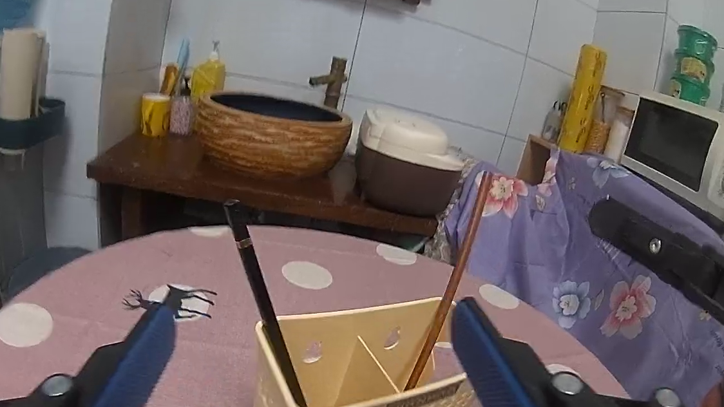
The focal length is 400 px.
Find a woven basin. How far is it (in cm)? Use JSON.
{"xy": [256, 134], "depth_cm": 80.1}
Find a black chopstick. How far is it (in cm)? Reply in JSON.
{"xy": [241, 236], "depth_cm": 18.9}
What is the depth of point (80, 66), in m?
0.747
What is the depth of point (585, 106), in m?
1.012
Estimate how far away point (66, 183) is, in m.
0.845
